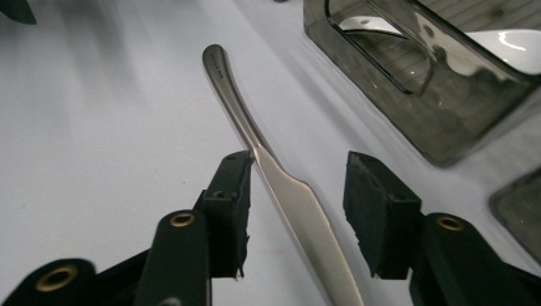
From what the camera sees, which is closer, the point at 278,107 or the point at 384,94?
the point at 384,94

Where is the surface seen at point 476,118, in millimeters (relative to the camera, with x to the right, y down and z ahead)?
(90, -15, 124)

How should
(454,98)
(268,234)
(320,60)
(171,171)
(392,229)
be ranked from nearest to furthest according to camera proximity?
(392,229)
(454,98)
(268,234)
(171,171)
(320,60)

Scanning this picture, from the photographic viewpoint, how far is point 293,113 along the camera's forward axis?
0.194 m

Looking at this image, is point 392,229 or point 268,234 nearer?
point 392,229

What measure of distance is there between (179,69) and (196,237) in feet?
0.637

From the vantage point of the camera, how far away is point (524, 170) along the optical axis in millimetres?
158

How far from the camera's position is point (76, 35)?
0.860 feet

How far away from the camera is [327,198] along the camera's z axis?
16.4 cm

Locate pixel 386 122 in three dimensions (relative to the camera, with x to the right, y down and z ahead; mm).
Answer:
(74, -20, 182)

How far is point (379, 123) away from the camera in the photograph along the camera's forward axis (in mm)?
182

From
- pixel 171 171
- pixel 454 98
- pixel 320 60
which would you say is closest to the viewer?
pixel 454 98

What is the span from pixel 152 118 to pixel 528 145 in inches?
9.47

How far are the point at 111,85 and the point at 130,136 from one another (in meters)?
0.057

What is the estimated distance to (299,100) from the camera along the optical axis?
198mm

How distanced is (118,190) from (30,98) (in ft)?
0.424

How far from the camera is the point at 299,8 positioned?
0.243m

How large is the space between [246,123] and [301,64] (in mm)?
66

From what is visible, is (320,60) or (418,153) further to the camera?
(320,60)

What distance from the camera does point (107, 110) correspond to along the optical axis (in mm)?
215

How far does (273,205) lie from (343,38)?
11.4cm

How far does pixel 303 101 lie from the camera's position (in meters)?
0.197

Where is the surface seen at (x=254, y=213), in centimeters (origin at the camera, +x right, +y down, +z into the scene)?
(-0.9, 3.5, 16.4)
